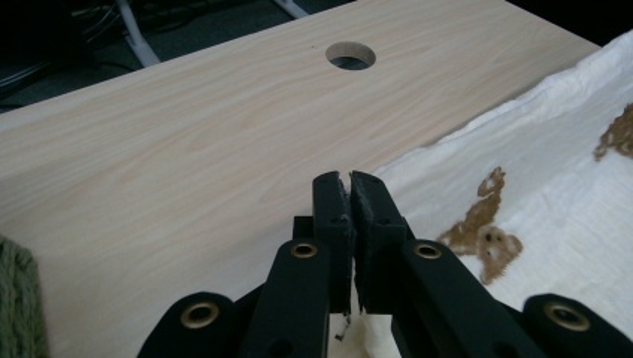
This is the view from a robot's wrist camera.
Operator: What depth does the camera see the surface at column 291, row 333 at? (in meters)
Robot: 0.051m
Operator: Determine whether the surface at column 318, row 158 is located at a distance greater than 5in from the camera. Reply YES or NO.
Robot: YES
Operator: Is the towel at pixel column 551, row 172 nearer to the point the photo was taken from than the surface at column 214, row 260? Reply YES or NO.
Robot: NO
